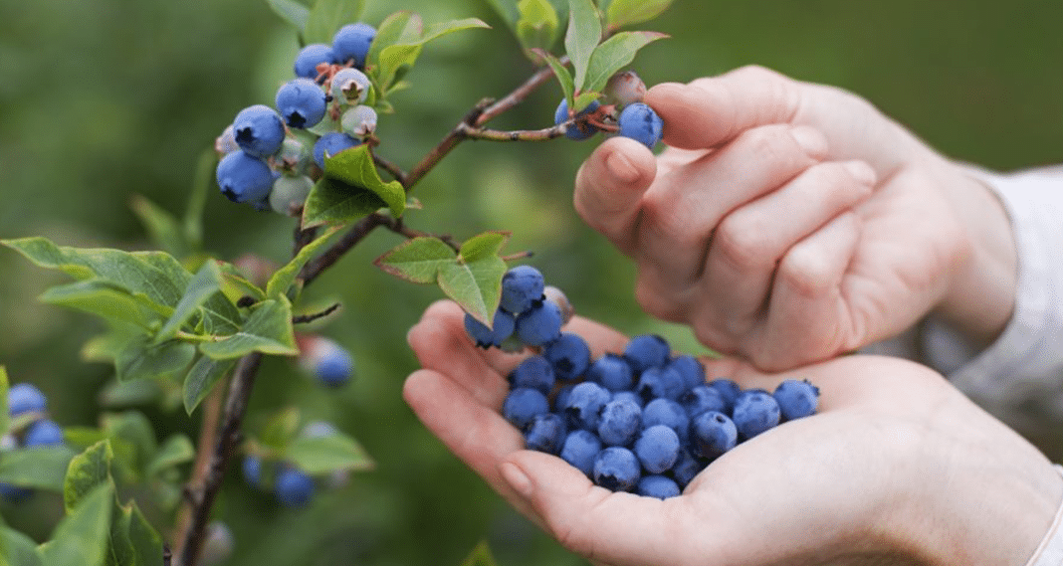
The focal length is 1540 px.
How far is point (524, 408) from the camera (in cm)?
50.7
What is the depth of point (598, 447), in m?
0.50
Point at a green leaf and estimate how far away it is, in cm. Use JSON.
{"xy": [106, 302], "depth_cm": 40.5}
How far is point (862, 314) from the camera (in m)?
0.58
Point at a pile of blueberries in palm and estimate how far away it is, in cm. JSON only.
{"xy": [625, 397], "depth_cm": 50.8}
